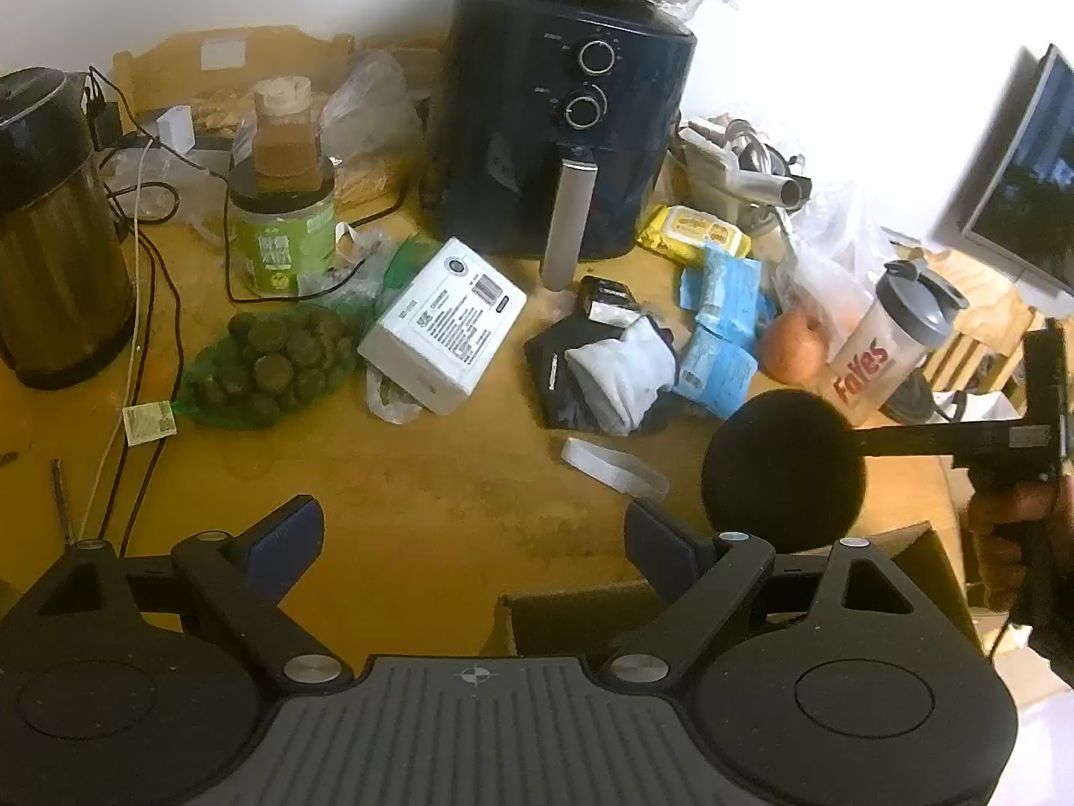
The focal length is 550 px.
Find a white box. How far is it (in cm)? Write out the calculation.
Location: (448, 323)
Edge pixels: (403, 292), (488, 362)
Apparent size = √((488 − 403)² + (362 − 292)²) = 110 px
Physical size ≈ 8.3 cm
Depth = focal length × physical size / apparent size = 550 × 8.3 / 110 = 41.5 cm
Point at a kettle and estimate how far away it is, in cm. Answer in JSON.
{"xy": [79, 303], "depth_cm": 36.7}
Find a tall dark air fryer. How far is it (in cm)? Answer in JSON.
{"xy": [559, 88], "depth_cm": 41.7}
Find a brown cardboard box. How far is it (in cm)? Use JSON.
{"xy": [563, 622], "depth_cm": 19.4}
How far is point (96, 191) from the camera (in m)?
0.351
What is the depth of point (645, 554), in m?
0.119
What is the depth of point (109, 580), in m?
0.070
